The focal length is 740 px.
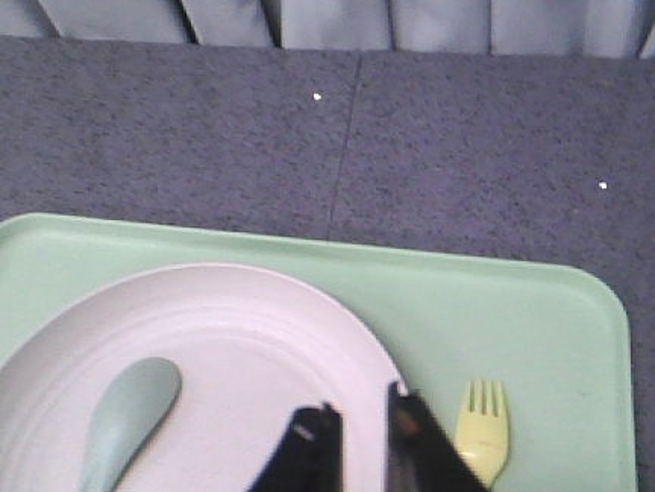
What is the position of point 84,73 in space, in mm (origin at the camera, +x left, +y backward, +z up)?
(179, -559, 126)

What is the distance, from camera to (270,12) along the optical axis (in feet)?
1.81

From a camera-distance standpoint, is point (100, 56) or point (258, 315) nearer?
point (258, 315)

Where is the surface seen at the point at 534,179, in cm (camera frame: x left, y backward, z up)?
(-12.9, -46.5, 4.1)

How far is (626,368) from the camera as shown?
0.37 m

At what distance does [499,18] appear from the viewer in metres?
0.51

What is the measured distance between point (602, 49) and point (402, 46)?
0.14 metres

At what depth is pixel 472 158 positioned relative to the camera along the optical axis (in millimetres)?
480

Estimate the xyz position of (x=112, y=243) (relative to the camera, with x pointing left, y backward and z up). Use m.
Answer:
(0.130, -0.458, 0.001)

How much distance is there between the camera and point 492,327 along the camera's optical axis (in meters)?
0.40

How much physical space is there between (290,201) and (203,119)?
0.325ft

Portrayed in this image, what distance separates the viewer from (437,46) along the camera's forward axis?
0.54 metres

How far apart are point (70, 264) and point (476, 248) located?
242 millimetres

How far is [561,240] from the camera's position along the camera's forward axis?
1.431 feet

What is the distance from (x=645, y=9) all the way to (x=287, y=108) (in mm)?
247

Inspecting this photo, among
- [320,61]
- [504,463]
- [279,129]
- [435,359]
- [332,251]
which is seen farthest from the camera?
[320,61]

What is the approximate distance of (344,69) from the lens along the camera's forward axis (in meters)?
0.54

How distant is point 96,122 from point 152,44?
0.08 m

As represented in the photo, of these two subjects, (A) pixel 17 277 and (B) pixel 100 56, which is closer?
(A) pixel 17 277

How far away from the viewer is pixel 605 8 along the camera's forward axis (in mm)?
496

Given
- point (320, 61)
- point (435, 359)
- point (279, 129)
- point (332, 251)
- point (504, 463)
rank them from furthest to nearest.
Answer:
point (320, 61), point (279, 129), point (332, 251), point (435, 359), point (504, 463)

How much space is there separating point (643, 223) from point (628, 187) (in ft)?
0.09
